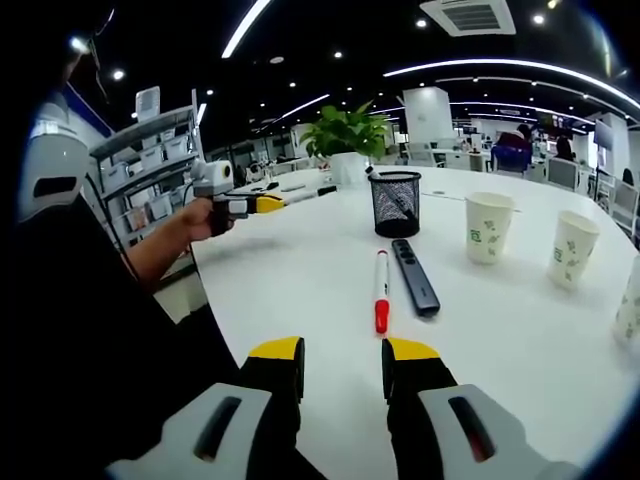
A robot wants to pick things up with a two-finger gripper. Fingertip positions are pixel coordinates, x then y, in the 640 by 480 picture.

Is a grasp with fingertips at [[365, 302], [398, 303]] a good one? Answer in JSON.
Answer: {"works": true}

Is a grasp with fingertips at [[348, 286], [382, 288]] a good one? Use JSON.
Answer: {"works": false, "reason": "finger_hits_object"}

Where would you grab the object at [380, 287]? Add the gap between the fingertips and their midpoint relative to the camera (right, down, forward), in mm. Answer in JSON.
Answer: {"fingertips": [[366, 289], [398, 288]], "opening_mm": 35, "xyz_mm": [51, 50, 226]}

